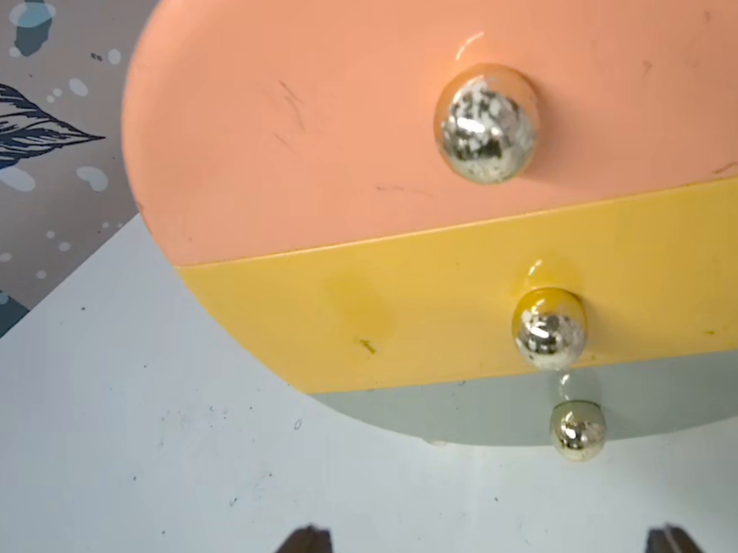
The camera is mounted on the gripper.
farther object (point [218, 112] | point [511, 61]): Point [218, 112]
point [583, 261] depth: 14.8 cm
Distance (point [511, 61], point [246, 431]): 29.9 cm
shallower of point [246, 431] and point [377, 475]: Point [377, 475]
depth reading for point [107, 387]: 43.4 cm
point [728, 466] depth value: 24.1 cm
